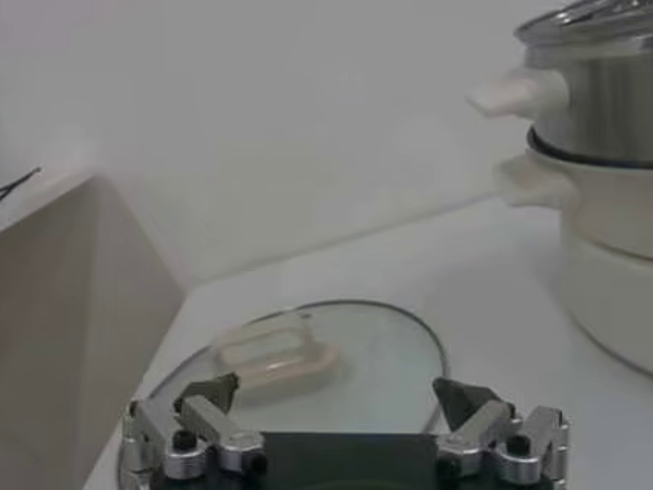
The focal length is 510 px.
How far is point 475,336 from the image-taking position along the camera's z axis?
41.7 cm

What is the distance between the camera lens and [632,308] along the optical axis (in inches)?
11.90

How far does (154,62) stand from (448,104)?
1.187 feet

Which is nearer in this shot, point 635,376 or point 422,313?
point 635,376

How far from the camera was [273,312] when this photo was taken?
573 mm

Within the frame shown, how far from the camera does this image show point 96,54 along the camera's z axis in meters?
0.612

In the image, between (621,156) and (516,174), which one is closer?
(621,156)

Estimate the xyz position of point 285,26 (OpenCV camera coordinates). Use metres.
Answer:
(-0.048, -0.254, 0.598)

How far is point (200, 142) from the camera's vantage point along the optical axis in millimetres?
651

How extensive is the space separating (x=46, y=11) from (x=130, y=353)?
47.8 cm

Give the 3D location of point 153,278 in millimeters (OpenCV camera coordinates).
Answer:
(-251, 48, 726)

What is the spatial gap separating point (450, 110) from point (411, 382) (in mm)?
376

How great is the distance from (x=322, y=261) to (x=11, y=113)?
0.440 metres

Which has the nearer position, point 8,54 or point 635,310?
point 635,310

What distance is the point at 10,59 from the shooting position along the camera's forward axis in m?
0.615

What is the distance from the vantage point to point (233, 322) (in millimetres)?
580

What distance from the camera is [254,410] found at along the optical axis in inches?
16.24
